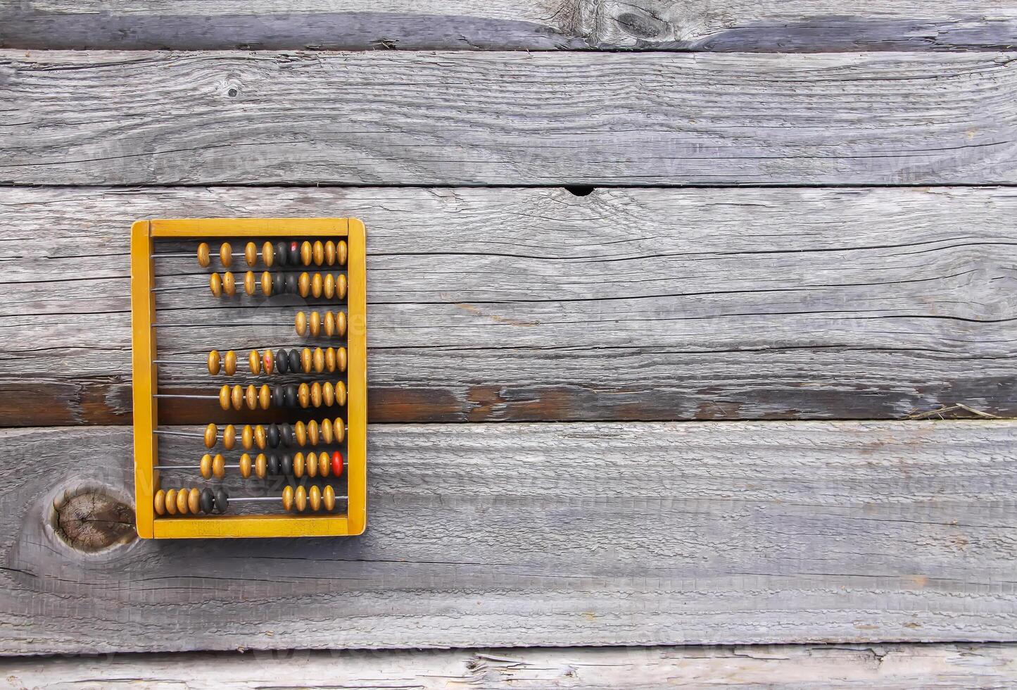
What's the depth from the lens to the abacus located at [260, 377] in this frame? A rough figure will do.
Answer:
Its depth is about 438 mm.
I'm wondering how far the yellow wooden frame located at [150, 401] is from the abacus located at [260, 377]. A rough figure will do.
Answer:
I'd say 60 mm.
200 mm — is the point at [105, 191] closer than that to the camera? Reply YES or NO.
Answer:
NO.
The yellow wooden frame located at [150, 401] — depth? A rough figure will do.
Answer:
About 417 mm from the camera.
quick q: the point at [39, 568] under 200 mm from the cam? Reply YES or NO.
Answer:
NO.
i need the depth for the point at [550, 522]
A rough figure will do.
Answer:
It's roughly 446 mm from the lens.
